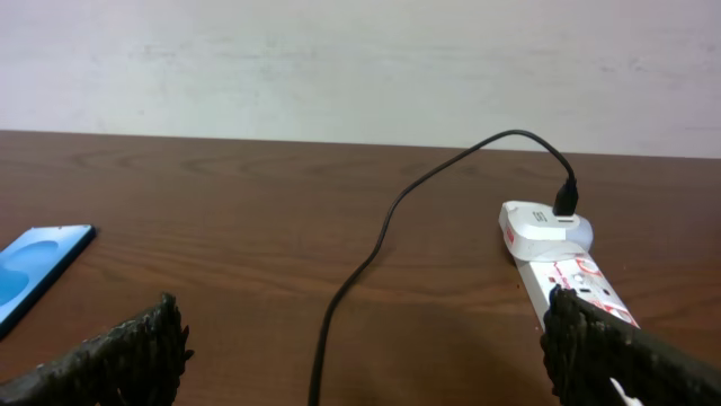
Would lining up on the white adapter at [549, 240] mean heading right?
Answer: Yes
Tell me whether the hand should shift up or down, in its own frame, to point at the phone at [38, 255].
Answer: In the end effector's frame, pointing straight at the phone at [38, 255] requires the gripper to move down.
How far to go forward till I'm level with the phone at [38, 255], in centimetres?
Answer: The fingertips would draw even with the phone at [38, 255] after a forward move of 23.8 cm.
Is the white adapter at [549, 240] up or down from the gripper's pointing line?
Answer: In the gripper's frame, pointing straight at the white adapter at [549, 240] requires the gripper to move down.
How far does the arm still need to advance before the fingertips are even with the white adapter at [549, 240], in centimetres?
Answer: Along the tool axis, the white adapter at [549, 240] sits beyond the tool tip by 20.7 cm.
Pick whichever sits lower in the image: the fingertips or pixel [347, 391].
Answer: In the image, pixel [347, 391] appears lower than the fingertips.
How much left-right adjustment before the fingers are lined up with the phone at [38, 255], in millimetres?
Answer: The arm's lateral step to align the jaws with the phone at [38, 255] is 326 mm to the left.
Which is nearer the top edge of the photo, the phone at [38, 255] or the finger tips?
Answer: The phone at [38, 255] is nearer the top of the photo than the finger tips.
